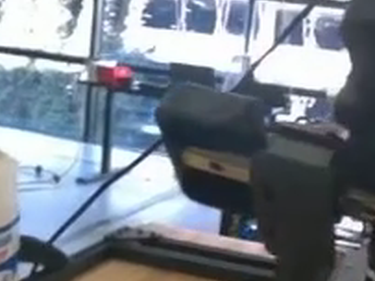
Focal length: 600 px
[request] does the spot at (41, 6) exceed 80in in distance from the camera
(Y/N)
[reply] Y
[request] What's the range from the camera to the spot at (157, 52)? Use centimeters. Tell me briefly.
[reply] The spot at (157, 52) is at a depth of 484.7cm.
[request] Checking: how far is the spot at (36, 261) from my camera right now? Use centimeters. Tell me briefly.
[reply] In this image, the depth of the spot at (36, 261) is roughly 71.2cm.
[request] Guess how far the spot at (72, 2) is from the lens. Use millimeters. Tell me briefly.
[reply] In camera coordinates, the spot at (72, 2) has a depth of 5079mm.
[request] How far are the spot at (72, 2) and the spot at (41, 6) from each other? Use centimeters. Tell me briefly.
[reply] The distance from the spot at (72, 2) to the spot at (41, 6) is 27.5cm.
